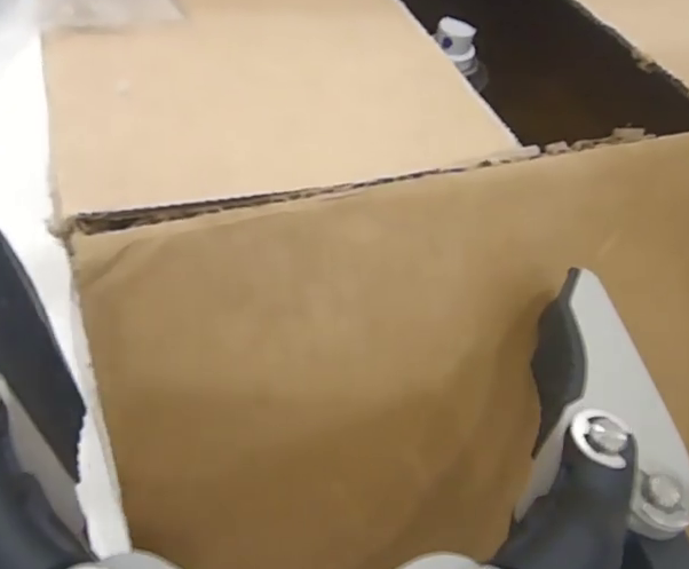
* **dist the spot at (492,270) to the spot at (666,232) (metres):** 0.05
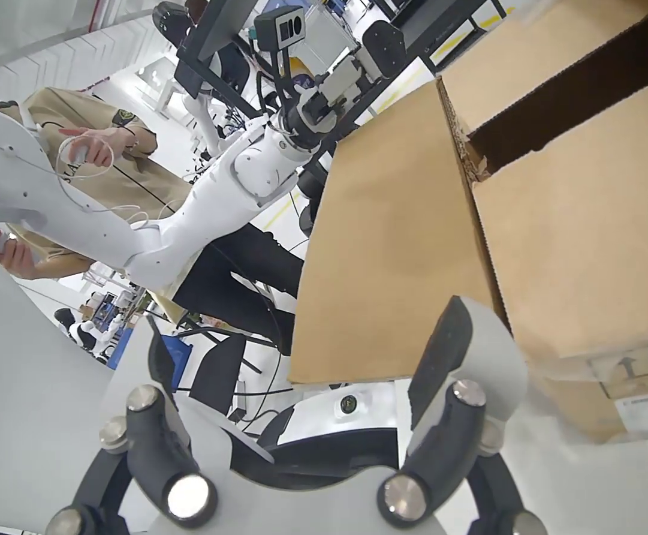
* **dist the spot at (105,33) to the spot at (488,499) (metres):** 5.95
